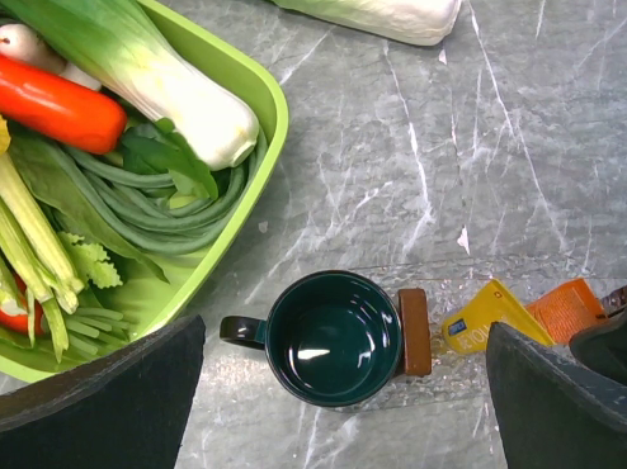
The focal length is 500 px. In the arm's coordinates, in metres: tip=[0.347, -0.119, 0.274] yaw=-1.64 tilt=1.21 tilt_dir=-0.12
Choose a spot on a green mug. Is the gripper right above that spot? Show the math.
Green mug: pixel (330, 335)
Where the gripper would land: (317, 391)
Gap right in the image ~ 0.010 m
Gap up in the image ~ 0.048 m
Image right, in the arm's axes = (cos(yaw), sin(yaw)) = (cos(-1.64), sin(-1.64)) = (-0.069, -0.998)
Image up, in the arm's axes = (-sin(yaw), cos(yaw)) = (0.998, -0.069)
Move = gap right * image right + gap up * image up = 0.010 * (-0.069, -0.998) + 0.048 * (0.998, -0.069) = (0.047, -0.013) m
Target = tip + move = (0.347, -0.119) + (0.047, -0.013) = (0.394, -0.132) m
Length of the move = sqrt(0.047**2 + (-0.013)**2) = 0.049 m
Lined up (within 0.02 m)? 0.049 >= 0.02, so no
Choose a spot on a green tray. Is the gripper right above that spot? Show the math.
Green tray: pixel (150, 301)
Where the gripper would land: (317, 391)
Gap right in the image ~ -0.134 m
Gap up in the image ~ 0.072 m
Image right, in the arm's axes = (cos(yaw), sin(yaw)) = (cos(-1.64), sin(-1.64)) = (-0.069, -0.998)
Image up, in the arm's axes = (-sin(yaw), cos(yaw)) = (0.998, -0.069)
Move = gap right * image right + gap up * image up = -0.134 * (-0.069, -0.998) + 0.072 * (0.998, -0.069) = (0.081, 0.129) m
Target = tip + move = (0.347, -0.119) + (0.081, 0.129) = (0.428, 0.010) m
Length of the move = sqrt(0.081**2 + 0.129**2) = 0.152 m
Lined up (within 0.02 m)? 0.152 >= 0.02, so no
